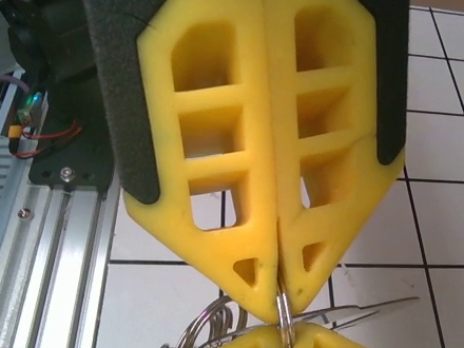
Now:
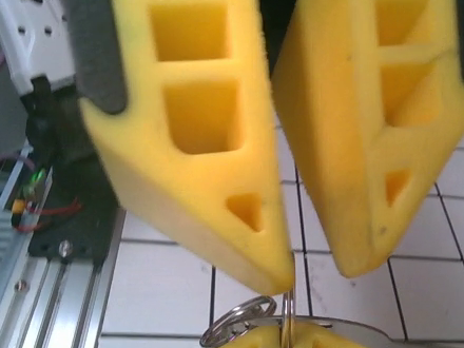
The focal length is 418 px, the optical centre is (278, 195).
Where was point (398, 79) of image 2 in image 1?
moved
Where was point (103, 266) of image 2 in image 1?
[108, 194]
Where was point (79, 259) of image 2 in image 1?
[82, 187]
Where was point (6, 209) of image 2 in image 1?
[3, 135]
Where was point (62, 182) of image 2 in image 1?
[58, 105]
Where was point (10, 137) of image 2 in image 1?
[0, 57]
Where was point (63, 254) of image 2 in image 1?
[66, 180]
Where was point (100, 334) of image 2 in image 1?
[109, 261]
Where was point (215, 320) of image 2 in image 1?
hidden
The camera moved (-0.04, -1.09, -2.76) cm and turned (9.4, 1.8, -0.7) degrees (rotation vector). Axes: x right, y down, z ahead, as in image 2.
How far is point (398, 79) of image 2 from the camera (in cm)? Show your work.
Same point in image 1: it moved, so can't triangulate
Estimated depth ≈ 7.1 cm
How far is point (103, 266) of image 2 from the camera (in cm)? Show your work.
Same point in image 1: (108, 194)
Lens distortion: small
With the camera's turn undone = (108, 194) rotated by (-9.4, -1.8, 0.7) degrees = (90, 261)
Parallax in x = 90 − 103 = -13 px
Pixels from centre = 90 − 278 = -188 px
Depth = (focal length × move right − pixels from centre × move ahead) ÷ parallax = (418 × (-0.04) − (-188) × (-2.76)) ÷ (-13) = (-16.72 − 518.88) ÷ (-13) = -535.6 ÷ (-13) = 41.2 cm
